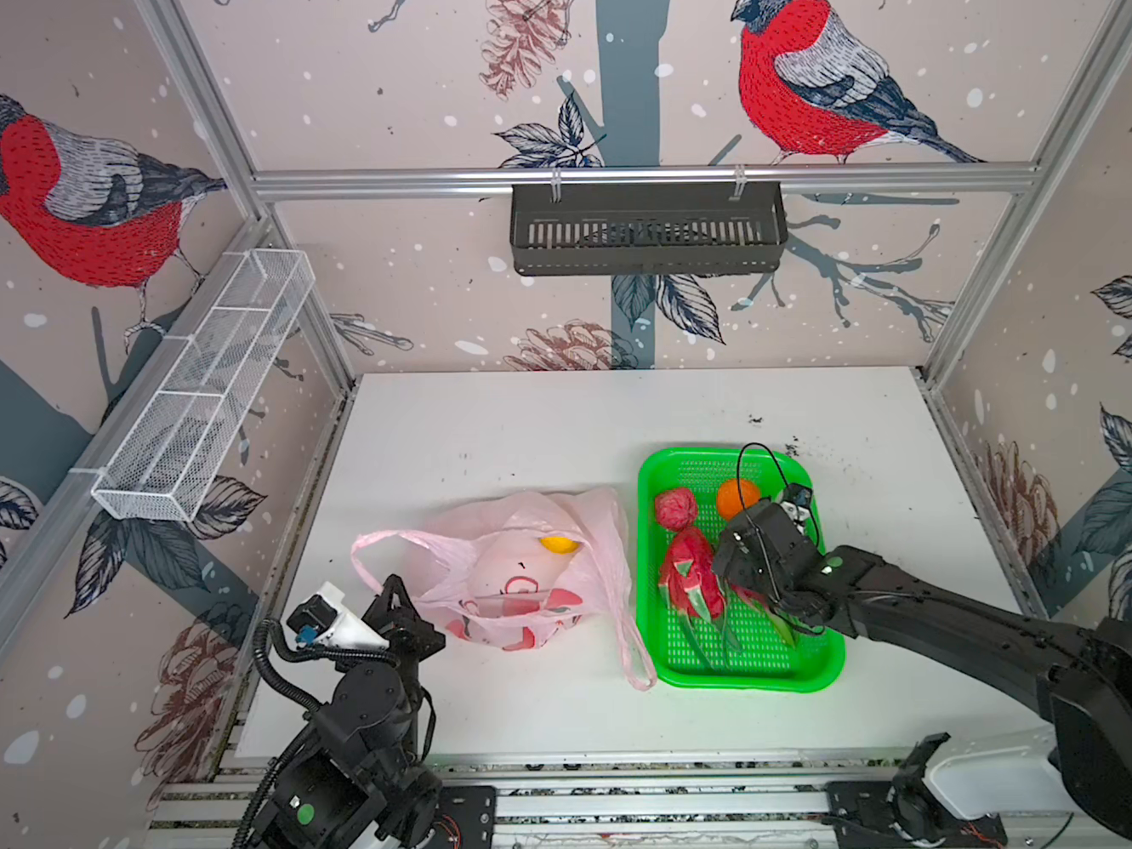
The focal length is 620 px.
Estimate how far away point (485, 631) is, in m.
0.760
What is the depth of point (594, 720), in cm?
82.5
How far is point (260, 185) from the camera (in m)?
0.956
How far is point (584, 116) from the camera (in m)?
0.928
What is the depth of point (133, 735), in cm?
73.8
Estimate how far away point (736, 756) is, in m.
0.813
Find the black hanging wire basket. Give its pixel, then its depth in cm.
(590, 229), 110.3 cm
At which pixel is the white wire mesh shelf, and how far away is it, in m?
(197, 391), 0.795 m
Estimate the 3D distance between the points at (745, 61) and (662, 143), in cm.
16.0
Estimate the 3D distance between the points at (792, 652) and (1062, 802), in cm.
38.7
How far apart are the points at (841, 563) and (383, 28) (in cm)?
89.2
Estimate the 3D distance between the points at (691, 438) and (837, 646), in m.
0.462
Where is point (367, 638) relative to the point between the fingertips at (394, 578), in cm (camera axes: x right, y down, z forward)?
0.9, 3.6, -10.4
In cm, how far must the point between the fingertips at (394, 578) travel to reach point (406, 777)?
21.1
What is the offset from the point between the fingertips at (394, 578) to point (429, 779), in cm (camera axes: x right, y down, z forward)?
5.9, 20.1, -6.3
